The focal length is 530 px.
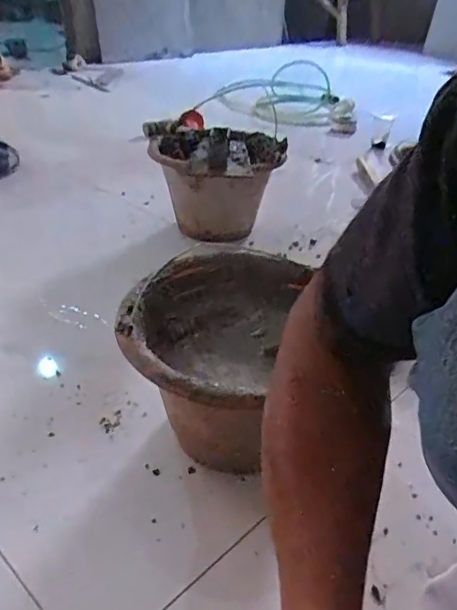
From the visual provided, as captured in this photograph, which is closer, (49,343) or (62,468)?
(62,468)

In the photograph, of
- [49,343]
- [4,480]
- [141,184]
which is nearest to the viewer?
[4,480]

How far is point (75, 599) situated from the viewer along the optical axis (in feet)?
1.47

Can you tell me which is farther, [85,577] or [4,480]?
[4,480]

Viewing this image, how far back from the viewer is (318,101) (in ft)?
7.80

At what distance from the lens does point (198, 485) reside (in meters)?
0.56

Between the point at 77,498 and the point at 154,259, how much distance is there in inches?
25.53

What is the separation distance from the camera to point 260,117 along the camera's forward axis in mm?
2206

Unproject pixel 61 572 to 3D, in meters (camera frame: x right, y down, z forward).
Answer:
(-0.151, 0.242, 0.469)

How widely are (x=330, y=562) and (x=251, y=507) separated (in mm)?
252

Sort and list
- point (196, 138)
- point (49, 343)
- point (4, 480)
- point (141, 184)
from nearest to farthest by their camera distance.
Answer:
point (4, 480)
point (49, 343)
point (196, 138)
point (141, 184)

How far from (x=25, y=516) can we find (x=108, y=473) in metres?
0.09

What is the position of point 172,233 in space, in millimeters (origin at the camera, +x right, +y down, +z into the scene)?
(-119, -153, 1145)

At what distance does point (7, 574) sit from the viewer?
1.517 feet

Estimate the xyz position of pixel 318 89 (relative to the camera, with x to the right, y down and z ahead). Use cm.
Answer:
(40.0, -95.1, 240.3)

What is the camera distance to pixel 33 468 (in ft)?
1.86

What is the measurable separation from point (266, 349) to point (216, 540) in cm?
20.2

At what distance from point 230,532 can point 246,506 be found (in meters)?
0.03

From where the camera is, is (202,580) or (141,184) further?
(141,184)

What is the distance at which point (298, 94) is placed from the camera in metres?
2.42

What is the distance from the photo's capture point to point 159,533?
1.668ft

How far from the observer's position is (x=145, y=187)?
1319mm

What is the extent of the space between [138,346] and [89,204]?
880 mm
